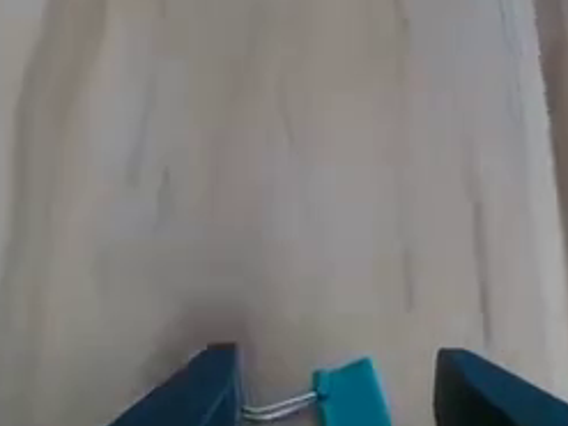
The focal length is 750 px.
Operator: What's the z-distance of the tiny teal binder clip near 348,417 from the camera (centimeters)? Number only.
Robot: 10.7
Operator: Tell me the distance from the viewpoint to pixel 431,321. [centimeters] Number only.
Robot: 11.9
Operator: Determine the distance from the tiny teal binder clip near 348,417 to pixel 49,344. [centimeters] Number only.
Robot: 4.4
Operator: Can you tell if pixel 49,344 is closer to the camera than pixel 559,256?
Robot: Yes.
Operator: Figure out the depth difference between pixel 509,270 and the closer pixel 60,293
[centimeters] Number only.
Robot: 2.1
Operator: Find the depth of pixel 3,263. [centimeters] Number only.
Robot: 10.5
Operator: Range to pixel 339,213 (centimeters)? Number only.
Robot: 12.3
